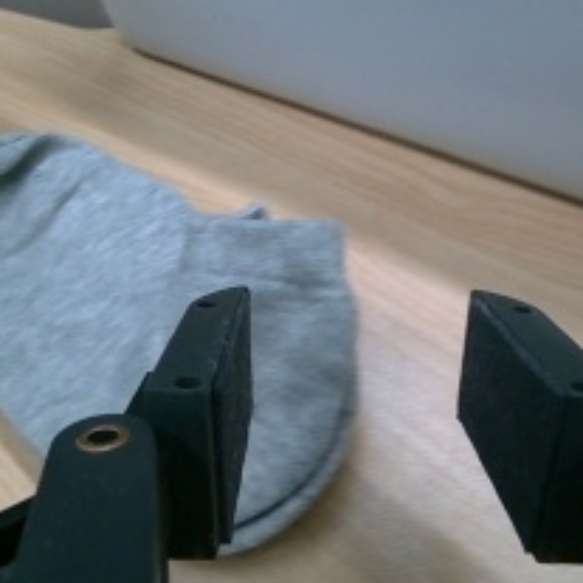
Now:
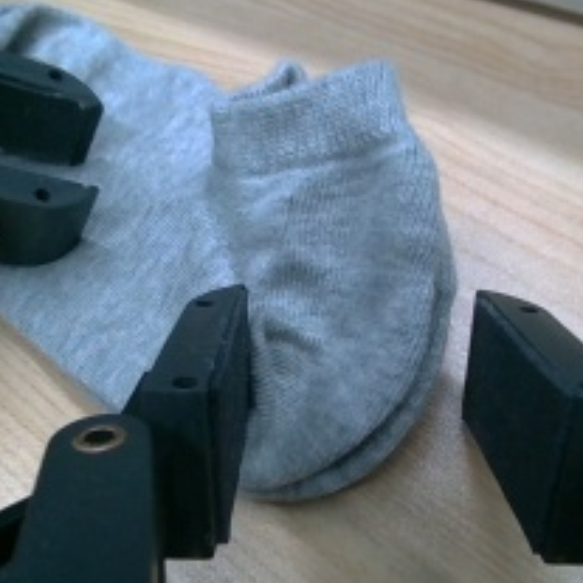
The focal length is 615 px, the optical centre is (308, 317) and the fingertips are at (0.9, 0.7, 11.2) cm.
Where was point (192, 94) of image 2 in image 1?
[169, 208]
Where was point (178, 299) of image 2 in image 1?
[132, 376]
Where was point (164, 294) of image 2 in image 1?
[117, 370]
